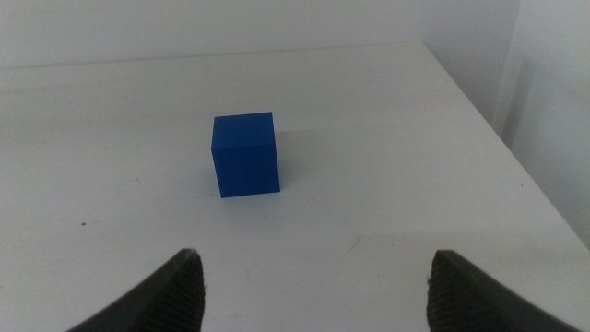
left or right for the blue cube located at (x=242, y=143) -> The blue cube located at (x=242, y=143)? left.
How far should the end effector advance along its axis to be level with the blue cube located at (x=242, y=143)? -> 212 mm.
